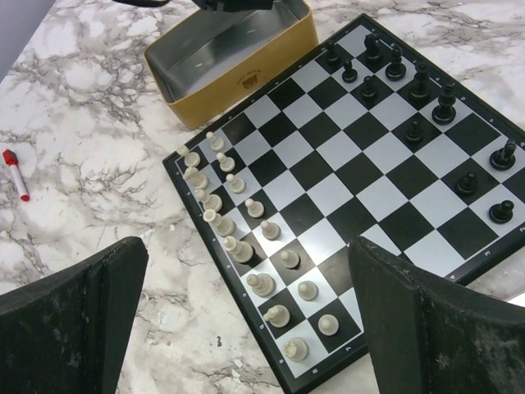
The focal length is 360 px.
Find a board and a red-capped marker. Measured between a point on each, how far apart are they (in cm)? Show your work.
Board: at (344, 182), depth ≈ 32.7 cm
Red-capped marker: at (11, 158), depth ≈ 51.9 cm
Offset in the image plane ≈ 44.5 cm
Depth offset = 51.9 − 32.7 = 19.2 cm
Straight-line distance = √(offset in the image plane² + depth offset²) = √(44.5² + 19.2²) = 48.5 cm
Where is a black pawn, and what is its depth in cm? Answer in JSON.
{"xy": [443, 112], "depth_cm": 31.3}
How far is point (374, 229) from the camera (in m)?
0.303
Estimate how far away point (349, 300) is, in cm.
28.8
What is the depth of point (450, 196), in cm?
29.2
